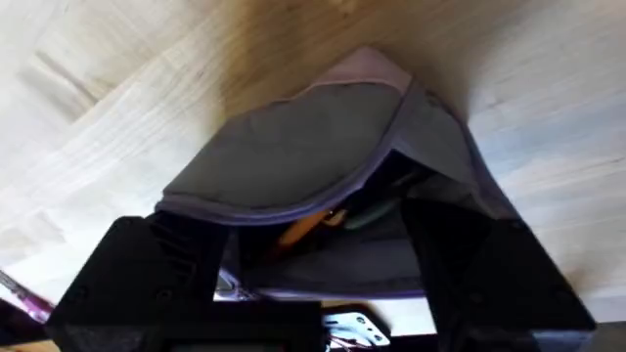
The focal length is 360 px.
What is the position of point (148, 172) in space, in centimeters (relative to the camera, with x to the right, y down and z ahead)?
(-14.2, 0.1, 30.0)

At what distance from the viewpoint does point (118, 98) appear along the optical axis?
24.8 centimetres

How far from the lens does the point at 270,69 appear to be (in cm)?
20.6

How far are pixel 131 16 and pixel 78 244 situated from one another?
0.335 metres

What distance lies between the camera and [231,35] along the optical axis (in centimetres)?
19.6

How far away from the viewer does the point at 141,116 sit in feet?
0.838

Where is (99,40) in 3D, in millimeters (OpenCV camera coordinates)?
(-133, -80, 217)

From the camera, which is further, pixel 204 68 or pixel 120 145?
pixel 120 145

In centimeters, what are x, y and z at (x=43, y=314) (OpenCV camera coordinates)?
(-41.4, 21.7, 54.0)

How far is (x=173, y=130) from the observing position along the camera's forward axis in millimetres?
259

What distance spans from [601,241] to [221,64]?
27.5 centimetres

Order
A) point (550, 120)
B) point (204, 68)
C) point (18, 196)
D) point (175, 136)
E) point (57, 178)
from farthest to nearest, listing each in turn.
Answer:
point (18, 196)
point (57, 178)
point (175, 136)
point (204, 68)
point (550, 120)

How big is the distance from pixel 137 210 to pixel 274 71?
227mm

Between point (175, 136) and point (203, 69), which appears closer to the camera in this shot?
point (203, 69)

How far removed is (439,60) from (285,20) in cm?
8.1

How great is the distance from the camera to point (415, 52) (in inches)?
7.11

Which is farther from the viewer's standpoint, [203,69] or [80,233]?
[80,233]

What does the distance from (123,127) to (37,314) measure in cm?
46.3

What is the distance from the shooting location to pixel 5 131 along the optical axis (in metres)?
0.303

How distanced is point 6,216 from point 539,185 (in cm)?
53.3

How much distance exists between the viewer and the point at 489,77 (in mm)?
182

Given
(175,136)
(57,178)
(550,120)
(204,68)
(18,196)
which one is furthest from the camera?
(18,196)

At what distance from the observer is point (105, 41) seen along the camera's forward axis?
0.712 ft
